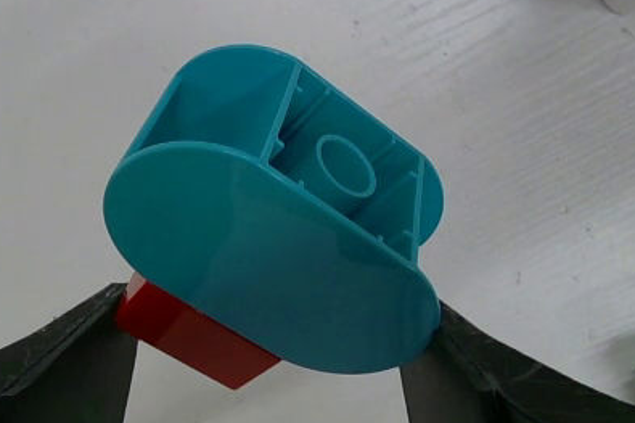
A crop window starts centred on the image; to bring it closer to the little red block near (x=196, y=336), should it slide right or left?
Left
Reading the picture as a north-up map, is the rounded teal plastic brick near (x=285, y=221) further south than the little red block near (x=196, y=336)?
No
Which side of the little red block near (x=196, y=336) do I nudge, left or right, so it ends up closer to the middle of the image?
Left
